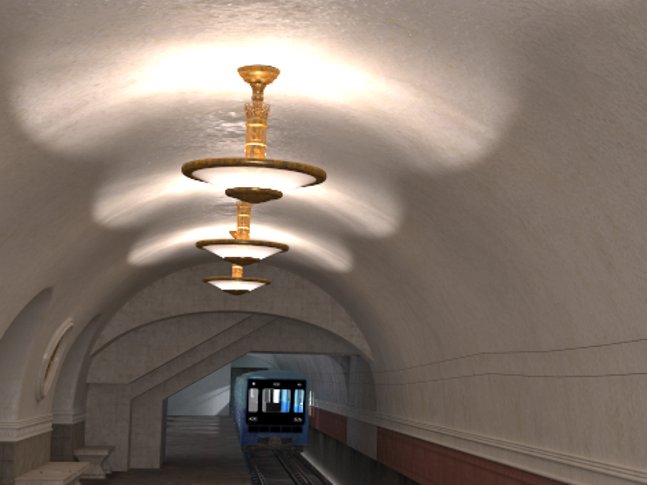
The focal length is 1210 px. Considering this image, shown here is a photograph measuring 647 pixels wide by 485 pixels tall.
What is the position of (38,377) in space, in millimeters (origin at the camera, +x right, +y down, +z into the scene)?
(-3877, 1859, 17124)

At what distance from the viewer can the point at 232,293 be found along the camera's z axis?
18.1 metres

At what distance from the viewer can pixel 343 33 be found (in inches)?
299

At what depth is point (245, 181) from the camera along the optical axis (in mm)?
8356

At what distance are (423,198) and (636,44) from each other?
565 centimetres

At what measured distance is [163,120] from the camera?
10.0 meters

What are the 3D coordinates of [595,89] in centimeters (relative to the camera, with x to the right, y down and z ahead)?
(148, -83, 648)

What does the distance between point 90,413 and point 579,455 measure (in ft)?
50.8

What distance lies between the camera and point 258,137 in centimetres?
859

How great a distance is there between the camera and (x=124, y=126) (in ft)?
32.2

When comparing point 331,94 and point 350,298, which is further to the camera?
point 350,298

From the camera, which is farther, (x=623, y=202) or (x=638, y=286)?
(x=638, y=286)

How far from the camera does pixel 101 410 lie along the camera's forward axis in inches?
947

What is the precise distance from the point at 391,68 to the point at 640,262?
2089 millimetres

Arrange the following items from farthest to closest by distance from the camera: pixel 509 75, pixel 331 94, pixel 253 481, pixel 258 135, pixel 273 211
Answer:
pixel 253 481
pixel 273 211
pixel 331 94
pixel 258 135
pixel 509 75

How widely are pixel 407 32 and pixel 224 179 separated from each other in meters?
1.85

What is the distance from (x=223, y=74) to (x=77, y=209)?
151 inches

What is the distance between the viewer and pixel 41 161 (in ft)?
31.5

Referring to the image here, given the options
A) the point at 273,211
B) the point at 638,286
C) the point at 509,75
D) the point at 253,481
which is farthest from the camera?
the point at 253,481

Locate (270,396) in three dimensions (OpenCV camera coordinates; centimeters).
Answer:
(-168, 501, 3968)

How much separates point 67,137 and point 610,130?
439cm

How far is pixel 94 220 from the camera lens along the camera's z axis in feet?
43.6

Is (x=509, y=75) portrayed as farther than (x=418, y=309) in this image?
No
